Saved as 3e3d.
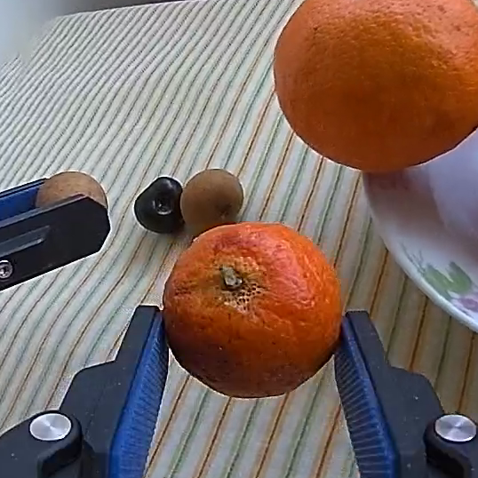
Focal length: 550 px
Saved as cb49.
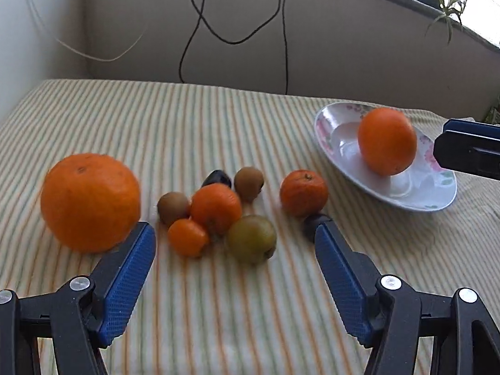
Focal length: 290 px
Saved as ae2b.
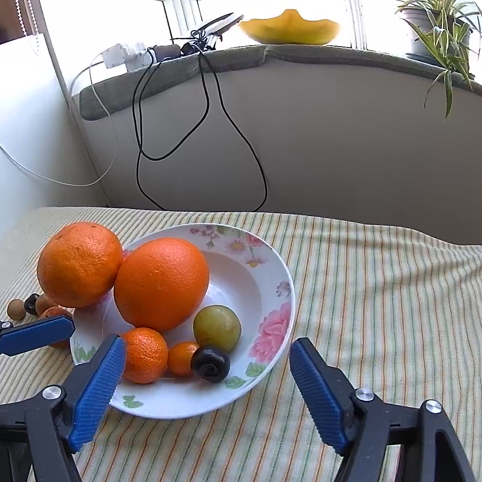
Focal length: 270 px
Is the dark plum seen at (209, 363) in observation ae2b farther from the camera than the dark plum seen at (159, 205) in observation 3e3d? No
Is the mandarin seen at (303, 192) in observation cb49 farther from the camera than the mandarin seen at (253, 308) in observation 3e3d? Yes
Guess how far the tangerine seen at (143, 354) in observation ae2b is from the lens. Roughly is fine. 157 mm
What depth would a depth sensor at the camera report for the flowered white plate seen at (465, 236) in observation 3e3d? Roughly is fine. 179 mm
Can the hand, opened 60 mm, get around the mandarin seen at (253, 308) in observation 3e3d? Yes
